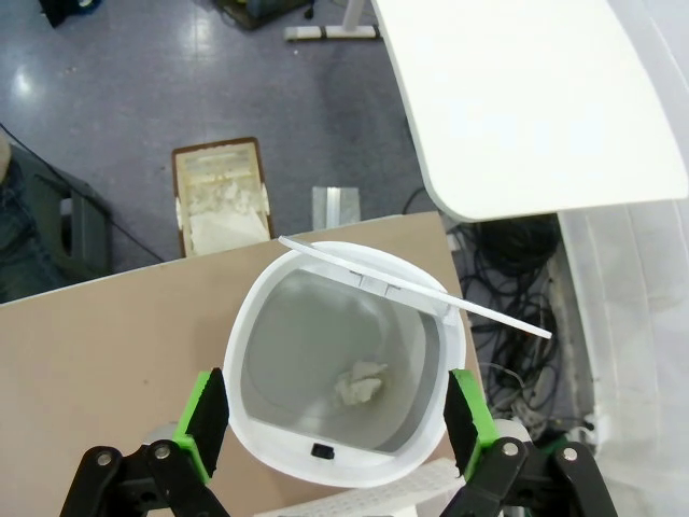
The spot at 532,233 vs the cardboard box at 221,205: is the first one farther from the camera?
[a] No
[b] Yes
b
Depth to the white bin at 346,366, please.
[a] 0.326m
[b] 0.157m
a
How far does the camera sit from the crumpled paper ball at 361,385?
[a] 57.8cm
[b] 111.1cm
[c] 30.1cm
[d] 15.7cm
c
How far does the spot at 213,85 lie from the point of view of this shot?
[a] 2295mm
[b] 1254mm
b
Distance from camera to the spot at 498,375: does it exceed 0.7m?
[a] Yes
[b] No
a
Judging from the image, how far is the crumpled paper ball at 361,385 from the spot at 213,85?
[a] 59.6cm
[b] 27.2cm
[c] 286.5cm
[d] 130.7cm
d
